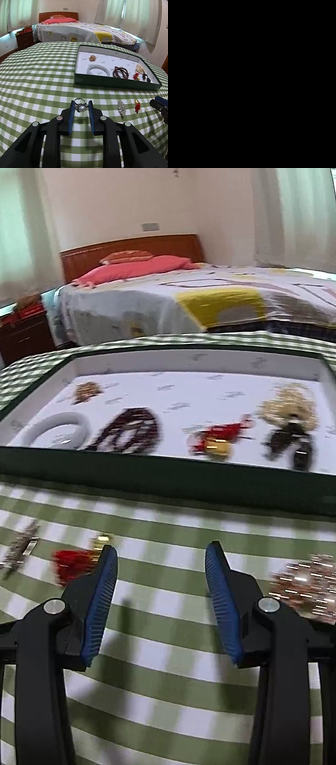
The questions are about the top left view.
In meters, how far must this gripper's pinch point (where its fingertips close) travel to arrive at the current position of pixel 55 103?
0.060

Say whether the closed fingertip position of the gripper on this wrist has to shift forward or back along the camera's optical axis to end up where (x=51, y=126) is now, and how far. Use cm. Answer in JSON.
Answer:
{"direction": "back", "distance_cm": 7.0}

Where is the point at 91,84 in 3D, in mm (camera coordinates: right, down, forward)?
(19, 1, 195)

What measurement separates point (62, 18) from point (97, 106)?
230.2cm

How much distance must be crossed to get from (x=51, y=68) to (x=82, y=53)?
15.5 cm

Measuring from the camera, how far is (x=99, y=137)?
4.53 inches

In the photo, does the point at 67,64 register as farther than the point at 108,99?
Yes

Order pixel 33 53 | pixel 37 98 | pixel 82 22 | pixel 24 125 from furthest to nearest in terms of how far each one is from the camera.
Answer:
pixel 82 22
pixel 33 53
pixel 37 98
pixel 24 125

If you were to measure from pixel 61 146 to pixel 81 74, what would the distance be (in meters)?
0.147

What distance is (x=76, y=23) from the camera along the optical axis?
145.4cm

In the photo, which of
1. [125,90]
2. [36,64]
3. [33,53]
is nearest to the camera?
[125,90]

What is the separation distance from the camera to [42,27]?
43.98 inches

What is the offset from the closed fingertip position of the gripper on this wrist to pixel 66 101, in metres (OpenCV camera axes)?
(-0.033, 0.002, 0.030)

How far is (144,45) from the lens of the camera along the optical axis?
1.183m

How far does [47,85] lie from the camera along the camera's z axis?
184 mm

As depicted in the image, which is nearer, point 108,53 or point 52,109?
point 52,109

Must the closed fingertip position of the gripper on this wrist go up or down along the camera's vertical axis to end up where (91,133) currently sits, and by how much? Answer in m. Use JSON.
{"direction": "down", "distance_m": 0.053}

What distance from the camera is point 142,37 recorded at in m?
1.081

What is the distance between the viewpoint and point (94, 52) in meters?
0.339

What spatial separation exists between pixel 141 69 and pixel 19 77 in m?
0.473

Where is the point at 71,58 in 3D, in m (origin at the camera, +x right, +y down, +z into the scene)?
(-0.048, -0.098, 0.289)

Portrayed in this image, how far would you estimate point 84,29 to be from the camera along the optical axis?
1.728ft

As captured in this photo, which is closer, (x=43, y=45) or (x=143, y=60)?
(x=143, y=60)

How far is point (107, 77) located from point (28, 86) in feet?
0.661

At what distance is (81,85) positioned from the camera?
0.197m

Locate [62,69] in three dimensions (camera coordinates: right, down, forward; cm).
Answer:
(-6.5, -4.6, 23.6)

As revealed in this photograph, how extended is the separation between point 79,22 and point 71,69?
7.833ft
